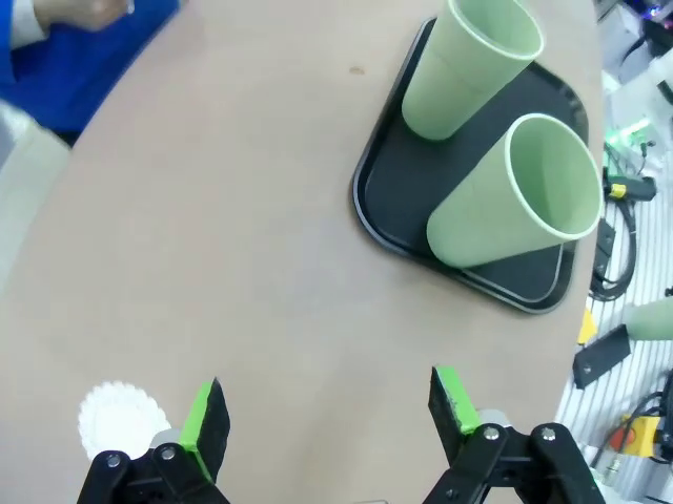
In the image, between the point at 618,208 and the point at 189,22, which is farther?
the point at 618,208

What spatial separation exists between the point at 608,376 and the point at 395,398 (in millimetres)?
488

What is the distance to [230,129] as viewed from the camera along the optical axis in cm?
34.8

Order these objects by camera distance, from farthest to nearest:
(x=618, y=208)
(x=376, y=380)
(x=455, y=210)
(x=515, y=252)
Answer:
(x=618, y=208), (x=376, y=380), (x=455, y=210), (x=515, y=252)

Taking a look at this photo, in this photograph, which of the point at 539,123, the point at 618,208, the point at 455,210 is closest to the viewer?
the point at 539,123

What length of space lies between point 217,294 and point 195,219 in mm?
70

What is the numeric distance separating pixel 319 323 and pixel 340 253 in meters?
0.065

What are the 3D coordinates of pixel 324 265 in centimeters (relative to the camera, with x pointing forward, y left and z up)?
(33.4, 0.4, -0.4)

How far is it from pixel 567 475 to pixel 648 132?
85.2 cm

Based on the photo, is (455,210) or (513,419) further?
(513,419)

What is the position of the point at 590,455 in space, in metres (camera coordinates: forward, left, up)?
(0.460, -0.426, -0.318)

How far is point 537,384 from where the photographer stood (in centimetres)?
34.4

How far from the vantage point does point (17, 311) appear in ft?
0.894

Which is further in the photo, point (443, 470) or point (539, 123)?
point (443, 470)

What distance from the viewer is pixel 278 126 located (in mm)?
357

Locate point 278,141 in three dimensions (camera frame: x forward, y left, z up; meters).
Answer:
(0.353, 0.049, 0.115)

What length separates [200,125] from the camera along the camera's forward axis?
0.343m

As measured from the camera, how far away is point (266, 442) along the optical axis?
0.290 m

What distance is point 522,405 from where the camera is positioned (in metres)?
0.336

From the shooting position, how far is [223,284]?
1.034 feet

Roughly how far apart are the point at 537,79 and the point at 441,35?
29.2 cm

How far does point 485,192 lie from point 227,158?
0.755 ft

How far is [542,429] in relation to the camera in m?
0.090
